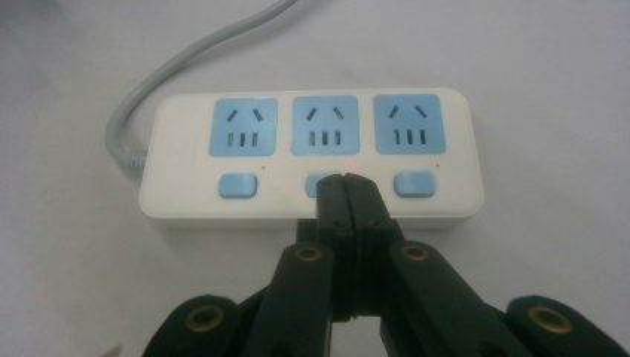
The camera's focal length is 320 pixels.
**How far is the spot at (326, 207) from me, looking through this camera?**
Its depth is about 8.7 centimeters.

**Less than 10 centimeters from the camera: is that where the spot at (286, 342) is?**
yes

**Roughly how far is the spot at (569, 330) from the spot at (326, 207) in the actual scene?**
It comes to 5.5 centimeters.

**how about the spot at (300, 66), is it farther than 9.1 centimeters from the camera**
yes

